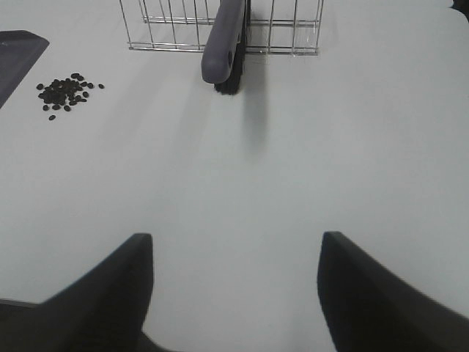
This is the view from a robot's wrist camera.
How far are the pincers' tips from the brush near column 223, row 45?
Answer: about 0.278 m
